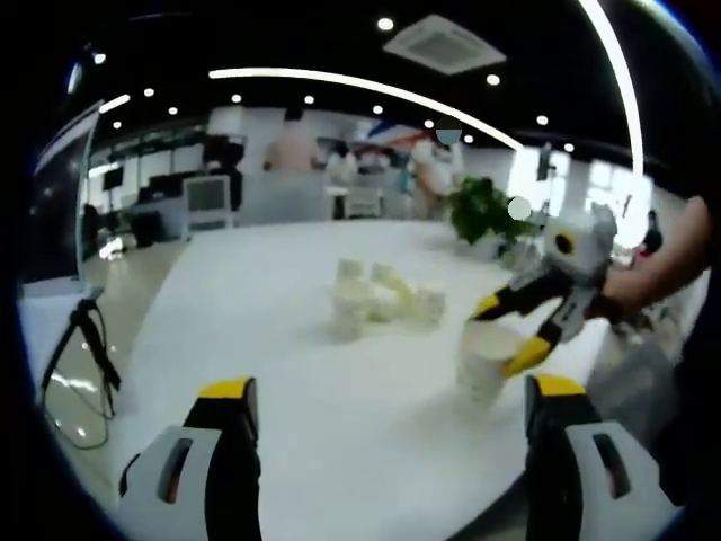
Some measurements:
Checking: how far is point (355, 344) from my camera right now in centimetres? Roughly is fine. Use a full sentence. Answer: The depth of point (355, 344) is 37 centimeters.
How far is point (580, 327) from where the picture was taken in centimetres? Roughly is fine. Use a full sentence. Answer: From the lens, point (580, 327) is about 17 centimeters away.
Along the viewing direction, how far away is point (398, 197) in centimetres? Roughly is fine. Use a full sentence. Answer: From where the picture was taken, point (398, 197) is about 278 centimeters away.
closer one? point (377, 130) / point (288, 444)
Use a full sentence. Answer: Point (377, 130) and point (288, 444) differ in depth, and the closer of them is point (288, 444).
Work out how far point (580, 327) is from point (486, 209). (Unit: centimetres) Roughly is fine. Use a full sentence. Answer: As the crow flies, point (580, 327) to point (486, 209) is 66 centimeters.
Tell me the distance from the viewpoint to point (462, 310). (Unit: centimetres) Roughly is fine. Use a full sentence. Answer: Point (462, 310) is at a depth of 51 centimeters.
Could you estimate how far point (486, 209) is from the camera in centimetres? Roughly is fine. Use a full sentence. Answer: Point (486, 209) lies at roughly 75 centimeters from the camera.
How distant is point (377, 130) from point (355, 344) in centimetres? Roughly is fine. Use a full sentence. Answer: The actual distance between point (355, 344) and point (377, 130) is close to 574 centimeters.
